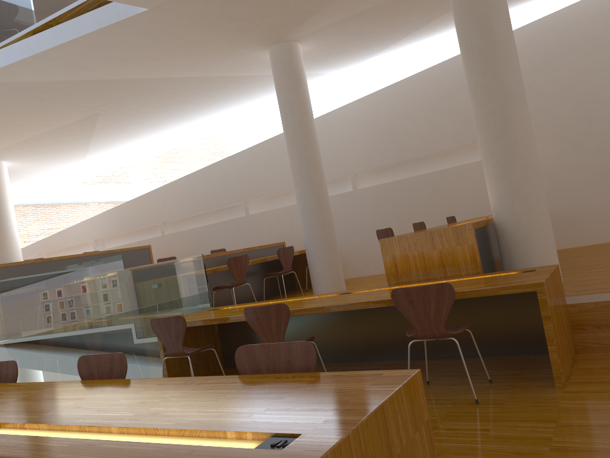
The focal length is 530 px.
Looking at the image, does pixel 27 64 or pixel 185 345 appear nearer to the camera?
pixel 185 345

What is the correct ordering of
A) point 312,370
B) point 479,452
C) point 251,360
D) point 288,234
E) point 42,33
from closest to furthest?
point 312,370, point 251,360, point 479,452, point 42,33, point 288,234

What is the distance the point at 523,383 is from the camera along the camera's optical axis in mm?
3154

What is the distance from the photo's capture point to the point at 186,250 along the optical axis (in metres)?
10.4

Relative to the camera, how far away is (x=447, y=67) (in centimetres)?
753

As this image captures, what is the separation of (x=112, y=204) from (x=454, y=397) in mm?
10041

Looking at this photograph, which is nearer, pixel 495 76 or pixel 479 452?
pixel 479 452

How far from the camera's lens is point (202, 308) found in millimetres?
5190

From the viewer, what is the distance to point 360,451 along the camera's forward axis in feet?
4.15

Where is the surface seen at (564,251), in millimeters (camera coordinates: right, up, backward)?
(3211, -284, -6538)

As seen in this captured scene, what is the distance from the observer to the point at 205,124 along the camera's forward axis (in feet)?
32.7

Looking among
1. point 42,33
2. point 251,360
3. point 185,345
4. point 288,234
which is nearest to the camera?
point 251,360

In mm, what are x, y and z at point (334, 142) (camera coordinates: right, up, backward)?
(477, 1403, -8553)

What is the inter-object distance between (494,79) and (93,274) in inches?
183

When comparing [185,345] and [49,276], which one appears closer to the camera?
[185,345]

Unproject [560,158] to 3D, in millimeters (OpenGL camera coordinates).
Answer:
(3326, 910, -6867)

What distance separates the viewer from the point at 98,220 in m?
11.7

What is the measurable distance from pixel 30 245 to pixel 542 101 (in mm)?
11921

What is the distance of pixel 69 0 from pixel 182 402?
11.4m

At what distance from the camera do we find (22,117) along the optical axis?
27.3 ft

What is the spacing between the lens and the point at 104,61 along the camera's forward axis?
6.64 m

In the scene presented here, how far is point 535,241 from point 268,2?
11.8 feet

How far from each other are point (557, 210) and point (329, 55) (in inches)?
147
